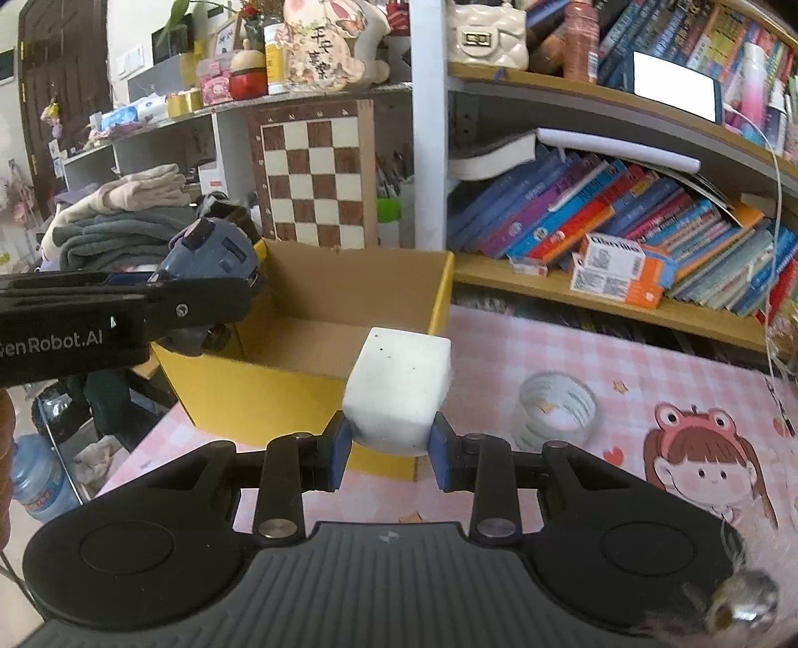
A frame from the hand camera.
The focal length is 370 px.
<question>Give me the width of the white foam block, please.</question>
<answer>Approx. 37 millimeters.</answer>
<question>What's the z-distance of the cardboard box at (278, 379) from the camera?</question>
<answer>Approx. 263 millimeters.</answer>
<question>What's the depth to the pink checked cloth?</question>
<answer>Approx. 452 millimeters.</answer>
